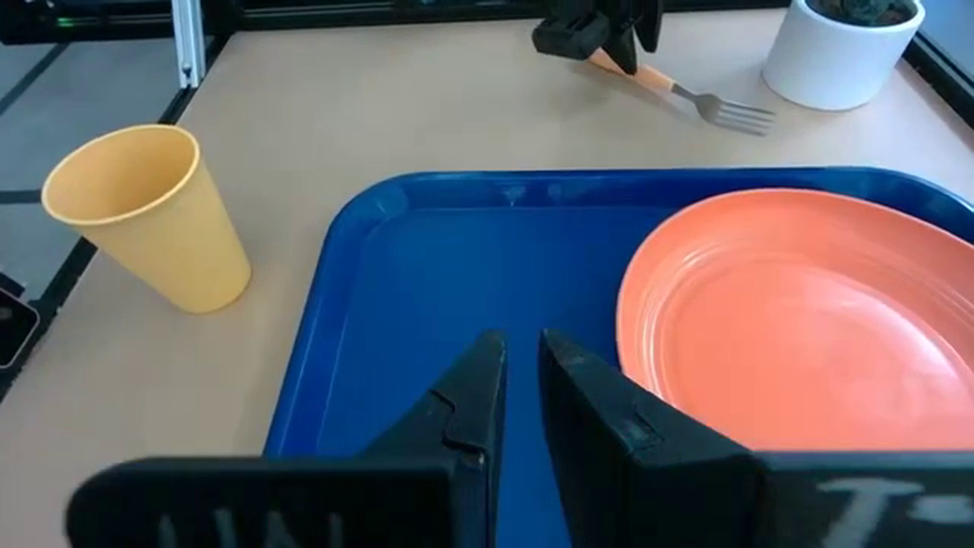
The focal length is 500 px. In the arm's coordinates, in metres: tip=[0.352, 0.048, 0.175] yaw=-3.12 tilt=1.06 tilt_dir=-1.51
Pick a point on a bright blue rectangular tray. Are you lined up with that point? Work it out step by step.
Bright blue rectangular tray: pixel (443, 261)
Where the gripper would land, going straight down: (534, 542)
Offset right in the image ≈ -0.054 m
Offset up in the image ≈ 0.179 m
Image right, in the arm's axes = (cos(yaw), sin(yaw)) = (cos(-3.12), sin(-3.12)) = (-1.000, -0.022)
Image up, in the arm's axes = (-sin(yaw), cos(yaw)) = (0.022, -1.000)
Move = offset right * image right + offset up * image up = -0.054 * (-1.000, -0.022) + 0.179 * (0.022, -1.000) = (0.058, -0.178) m
Goal = tip + move = (0.352, 0.048) + (0.058, -0.178) = (0.410, -0.130) m
Length of the move = sqrt(0.058^2 + (-0.178)^2) = 0.187 m
Lined up (within 0.02 m)? 0.187 >= 0.02, so no
